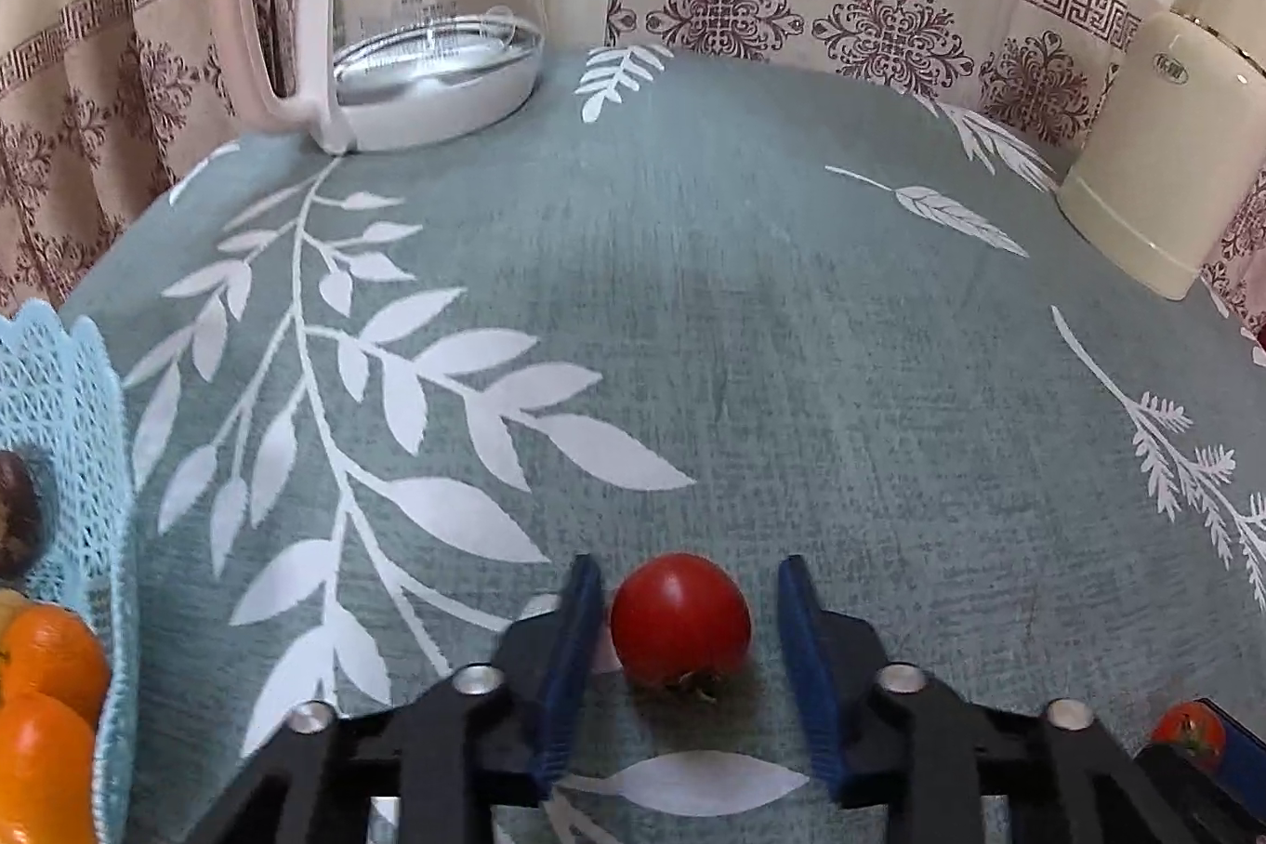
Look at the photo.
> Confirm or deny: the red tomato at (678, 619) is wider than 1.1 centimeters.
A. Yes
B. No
A.
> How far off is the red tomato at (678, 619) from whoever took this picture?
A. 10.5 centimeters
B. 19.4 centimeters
A.
